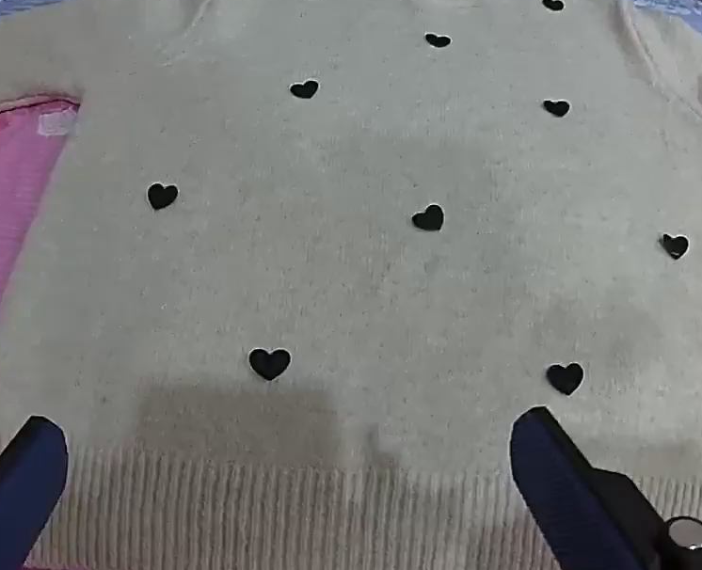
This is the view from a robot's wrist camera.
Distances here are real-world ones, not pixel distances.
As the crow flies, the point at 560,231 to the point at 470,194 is 0.056 meters.
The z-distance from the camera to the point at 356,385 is 0.260 meters.
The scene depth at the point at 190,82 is 0.362 meters.
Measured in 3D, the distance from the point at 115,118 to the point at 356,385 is 0.230 meters.
